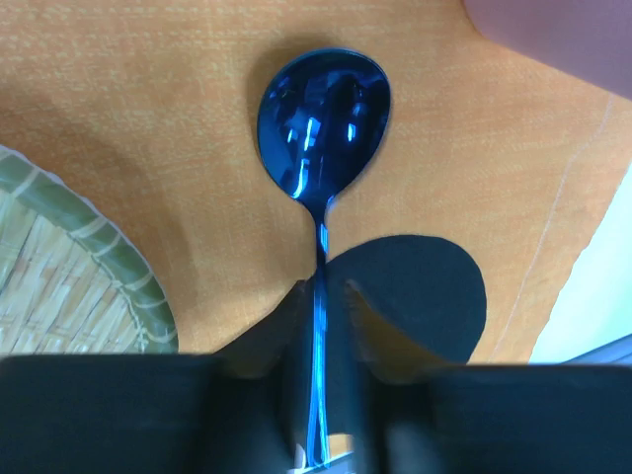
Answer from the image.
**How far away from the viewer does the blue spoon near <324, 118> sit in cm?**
About 10.8 cm.

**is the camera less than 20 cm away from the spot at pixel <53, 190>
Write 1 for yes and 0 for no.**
1

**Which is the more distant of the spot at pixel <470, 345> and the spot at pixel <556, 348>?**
The spot at pixel <556, 348>.

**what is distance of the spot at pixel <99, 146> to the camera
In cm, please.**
About 10.0 cm.

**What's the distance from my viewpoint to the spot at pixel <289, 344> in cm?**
About 8.3 cm.

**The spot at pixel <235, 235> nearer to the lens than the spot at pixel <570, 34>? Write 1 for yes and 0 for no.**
0

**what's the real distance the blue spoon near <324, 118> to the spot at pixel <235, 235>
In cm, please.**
About 5.0 cm.

